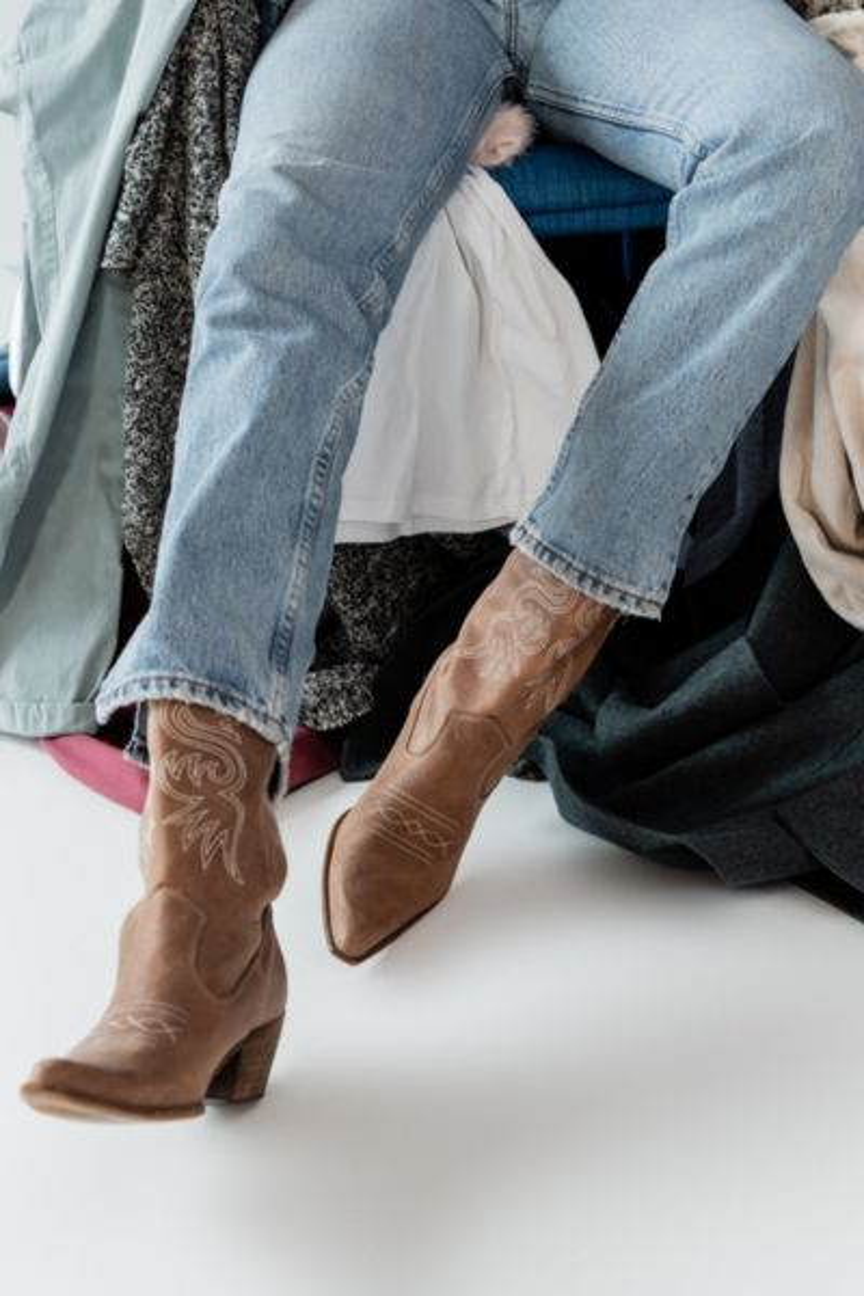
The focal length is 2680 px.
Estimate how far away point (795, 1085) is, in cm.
210.0
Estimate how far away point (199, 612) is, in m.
2.101
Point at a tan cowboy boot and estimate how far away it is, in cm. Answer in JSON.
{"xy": [191, 938], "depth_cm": 201.7}
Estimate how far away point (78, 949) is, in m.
2.340
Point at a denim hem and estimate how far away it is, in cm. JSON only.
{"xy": [201, 698], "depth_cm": 207.6}
